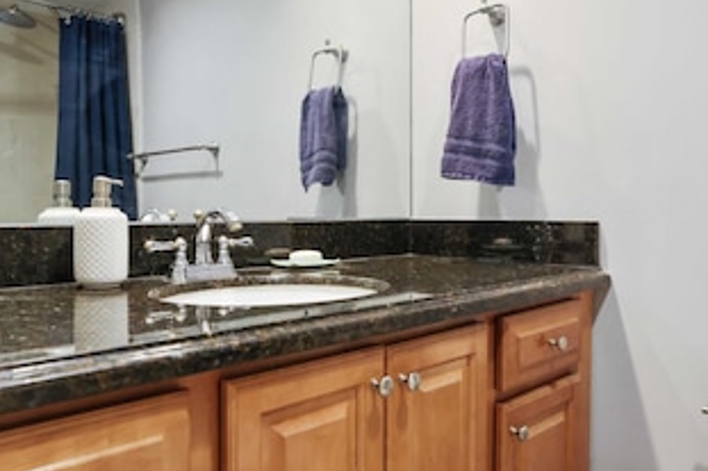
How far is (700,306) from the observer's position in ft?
4.46

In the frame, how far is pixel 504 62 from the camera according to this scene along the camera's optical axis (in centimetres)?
161

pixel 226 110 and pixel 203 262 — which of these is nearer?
pixel 203 262

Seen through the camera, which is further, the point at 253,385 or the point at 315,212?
the point at 315,212

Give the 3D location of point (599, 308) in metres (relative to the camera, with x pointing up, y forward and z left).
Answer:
(-0.17, 1.50, -0.58)

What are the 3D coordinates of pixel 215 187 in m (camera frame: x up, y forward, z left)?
(0.12, 1.49, 0.35)

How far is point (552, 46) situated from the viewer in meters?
1.55

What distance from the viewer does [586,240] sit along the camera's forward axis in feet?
4.95

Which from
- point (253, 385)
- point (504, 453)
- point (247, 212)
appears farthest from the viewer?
point (247, 212)

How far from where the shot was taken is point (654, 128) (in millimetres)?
1407

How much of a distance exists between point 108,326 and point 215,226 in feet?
2.35

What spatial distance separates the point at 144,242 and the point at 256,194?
0.40m

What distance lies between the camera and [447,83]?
1.80m

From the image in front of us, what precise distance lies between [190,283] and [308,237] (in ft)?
1.61

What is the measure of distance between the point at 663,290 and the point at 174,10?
132cm

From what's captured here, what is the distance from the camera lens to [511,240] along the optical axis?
165cm

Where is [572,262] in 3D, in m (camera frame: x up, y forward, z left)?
(-0.06, 1.54, -0.54)

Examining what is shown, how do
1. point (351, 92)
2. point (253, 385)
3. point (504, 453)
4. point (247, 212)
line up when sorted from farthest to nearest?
point (351, 92) → point (247, 212) → point (504, 453) → point (253, 385)

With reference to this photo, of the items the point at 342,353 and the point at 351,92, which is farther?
the point at 351,92

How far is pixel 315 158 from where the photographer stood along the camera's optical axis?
69.9 inches

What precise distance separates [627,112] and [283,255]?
91 cm

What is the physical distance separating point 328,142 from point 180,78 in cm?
50

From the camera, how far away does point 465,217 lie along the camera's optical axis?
1.78 m
